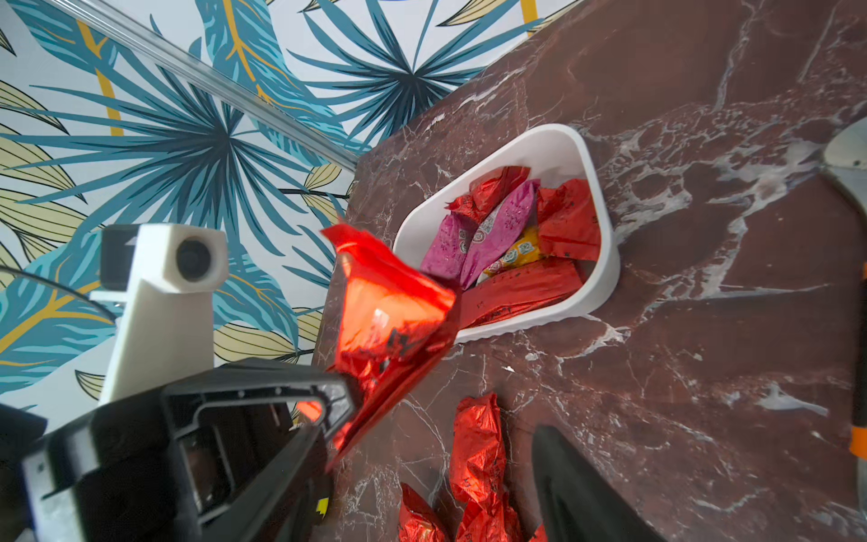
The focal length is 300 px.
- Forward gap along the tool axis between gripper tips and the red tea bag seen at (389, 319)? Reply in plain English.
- Around 2.4 cm to go.
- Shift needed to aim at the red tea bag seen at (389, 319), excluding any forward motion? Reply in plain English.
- Adjust 1.3 cm to the left and 2.6 cm up.
